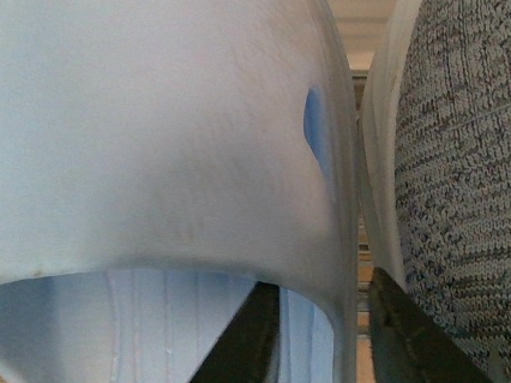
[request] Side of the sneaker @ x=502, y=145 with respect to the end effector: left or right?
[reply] right
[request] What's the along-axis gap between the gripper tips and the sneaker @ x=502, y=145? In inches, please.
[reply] 0.5
